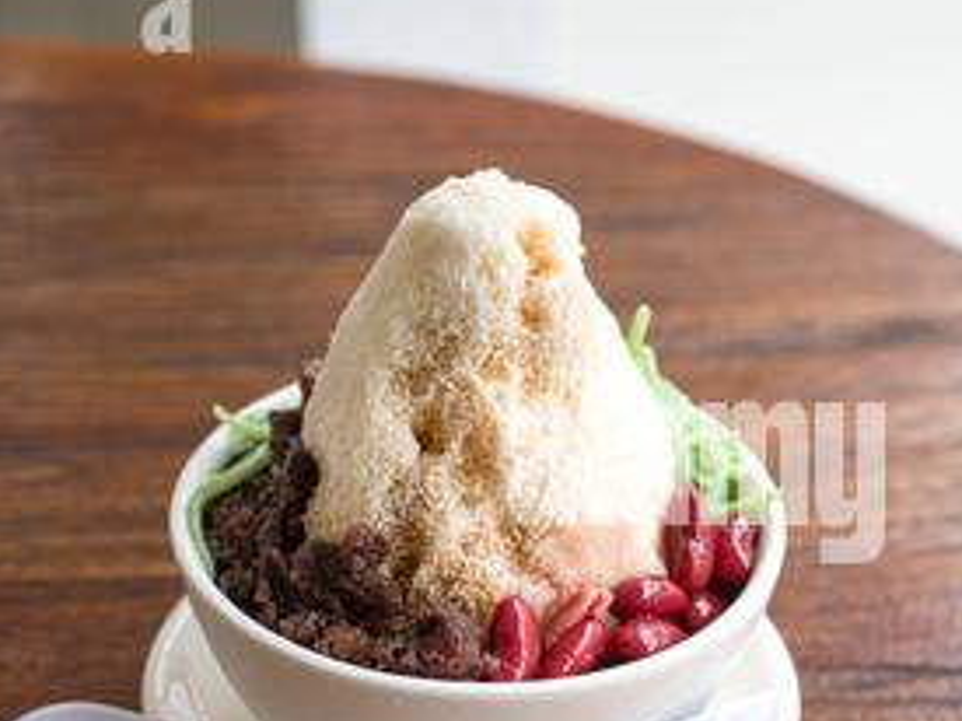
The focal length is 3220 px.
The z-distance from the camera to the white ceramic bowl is 660 mm.
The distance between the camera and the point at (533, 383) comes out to 692 mm.
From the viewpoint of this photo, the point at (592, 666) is 675 mm away.
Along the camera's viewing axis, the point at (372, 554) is 678 mm out.
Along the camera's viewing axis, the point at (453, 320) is 687 mm out.
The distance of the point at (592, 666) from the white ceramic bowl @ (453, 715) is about 33 mm.
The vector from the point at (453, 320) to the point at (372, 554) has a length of 53 mm.
